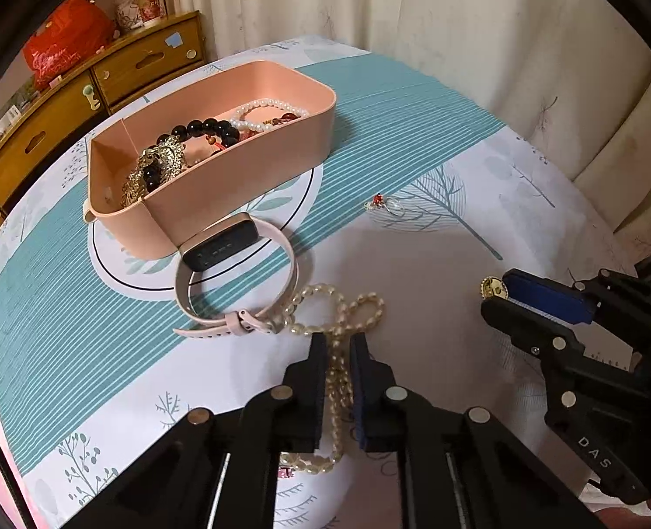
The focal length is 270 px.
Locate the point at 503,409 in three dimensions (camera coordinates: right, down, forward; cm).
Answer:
(10.1, 8.2, 11.1)

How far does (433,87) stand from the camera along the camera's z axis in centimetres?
27.3

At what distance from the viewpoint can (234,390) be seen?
11.5cm

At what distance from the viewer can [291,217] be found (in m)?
0.16

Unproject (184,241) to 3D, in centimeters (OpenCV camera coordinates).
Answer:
(-8.8, -1.5, 15.1)

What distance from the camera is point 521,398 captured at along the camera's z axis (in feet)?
0.37

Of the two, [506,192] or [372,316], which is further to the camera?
[506,192]

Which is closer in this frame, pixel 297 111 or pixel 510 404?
pixel 510 404

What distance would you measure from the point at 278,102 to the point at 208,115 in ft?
0.22

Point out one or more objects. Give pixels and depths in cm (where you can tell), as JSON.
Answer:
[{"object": "cream pearl necklace", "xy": [335, 314]}, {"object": "pale pink watch", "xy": [230, 280], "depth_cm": 14.2}, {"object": "smooth pink plastic box", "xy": [247, 188], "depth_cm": 15.7}, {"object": "tablecloth", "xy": [422, 262], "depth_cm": 15.2}, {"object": "small ring", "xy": [389, 205]}]

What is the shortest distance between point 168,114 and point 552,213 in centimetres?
36.1

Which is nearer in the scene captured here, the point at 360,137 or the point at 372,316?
the point at 372,316

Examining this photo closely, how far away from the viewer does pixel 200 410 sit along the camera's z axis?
0.07 metres

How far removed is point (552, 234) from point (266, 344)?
0.24 m

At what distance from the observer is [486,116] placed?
25.3cm

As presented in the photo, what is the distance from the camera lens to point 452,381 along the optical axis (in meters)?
0.12

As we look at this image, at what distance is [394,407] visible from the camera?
7.0cm

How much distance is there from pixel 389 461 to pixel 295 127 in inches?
7.28
